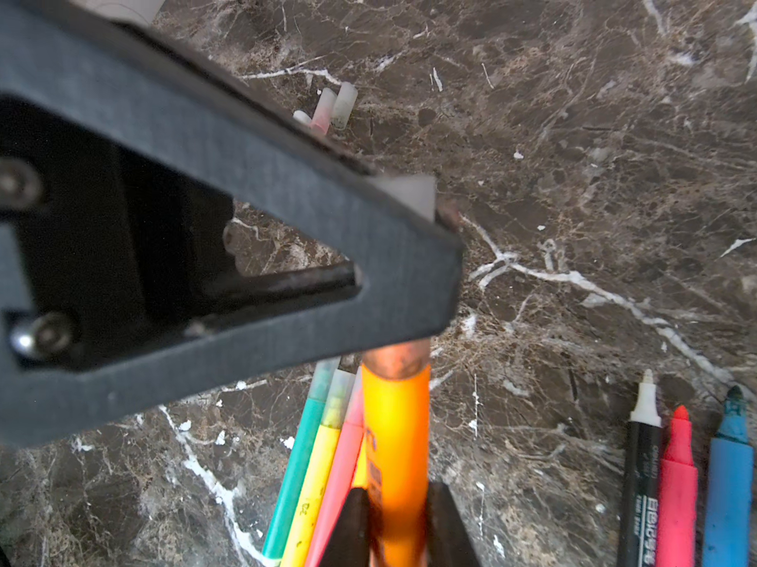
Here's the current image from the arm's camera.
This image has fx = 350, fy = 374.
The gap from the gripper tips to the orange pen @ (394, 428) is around 3 cm.
